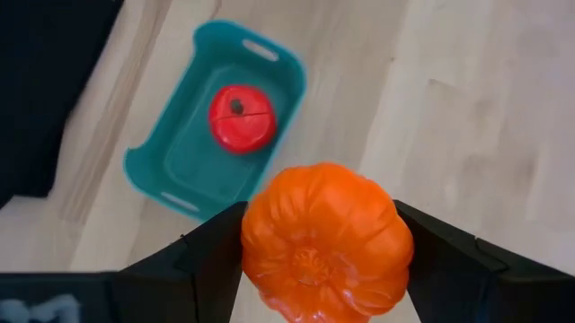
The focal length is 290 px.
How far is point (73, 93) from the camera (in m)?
0.282
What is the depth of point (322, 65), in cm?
32.8
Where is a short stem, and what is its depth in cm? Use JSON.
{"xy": [237, 105], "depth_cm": 26.0}
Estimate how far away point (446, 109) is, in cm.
33.9
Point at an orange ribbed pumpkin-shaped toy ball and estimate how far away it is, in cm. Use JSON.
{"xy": [325, 241], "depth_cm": 8.4}
